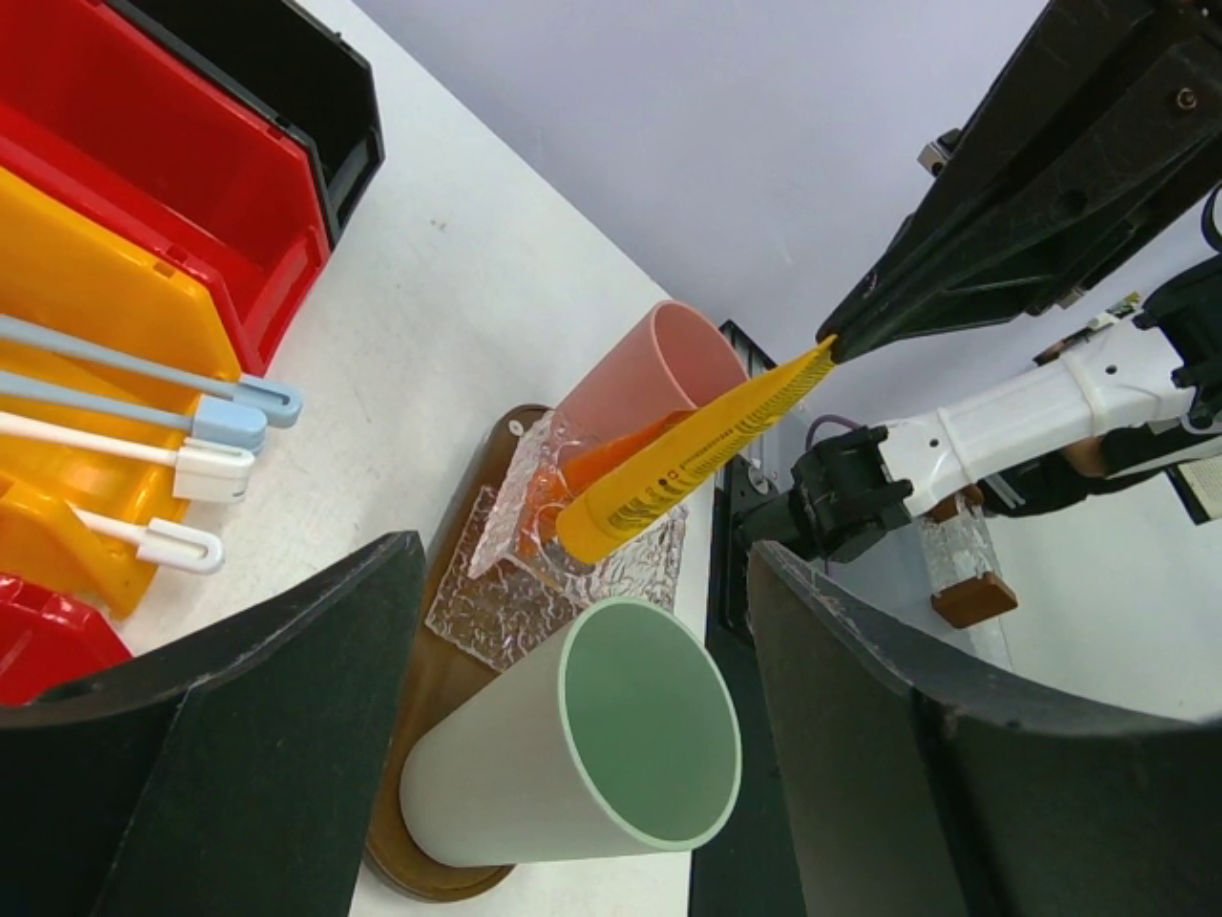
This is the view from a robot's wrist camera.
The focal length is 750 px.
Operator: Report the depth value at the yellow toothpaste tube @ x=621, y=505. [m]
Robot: 0.313 m
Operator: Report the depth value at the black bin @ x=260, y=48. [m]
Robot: 0.451 m
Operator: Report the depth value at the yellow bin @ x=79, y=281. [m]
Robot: 0.296 m
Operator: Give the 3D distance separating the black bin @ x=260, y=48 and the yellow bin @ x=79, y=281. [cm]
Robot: 23.8 cm
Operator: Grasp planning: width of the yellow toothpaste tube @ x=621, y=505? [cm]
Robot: 2.2 cm
